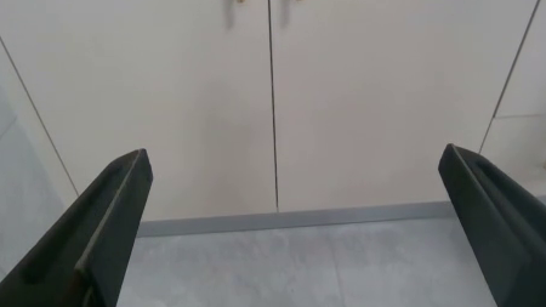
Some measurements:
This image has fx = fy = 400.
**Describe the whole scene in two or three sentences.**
Two large off-white cupboard doors stand side by side, with small parts of their handles showing at the top edge. Below them run a grey plinth and a pale grey floor. Two dark gripper fingers reach in from the lower left and right, with nothing between them.

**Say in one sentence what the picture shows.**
An open, empty gripper with dark fingers faces a pair of plain off-white cupboard doors above a light grey floor.

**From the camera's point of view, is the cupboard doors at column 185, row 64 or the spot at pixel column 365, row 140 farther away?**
The spot at pixel column 365, row 140.

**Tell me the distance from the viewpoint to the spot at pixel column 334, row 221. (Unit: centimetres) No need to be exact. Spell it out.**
Ninety-five centimetres.

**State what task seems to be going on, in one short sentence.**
The task isn't clear, but the empty gripper may be approaching the cupboard to open it.

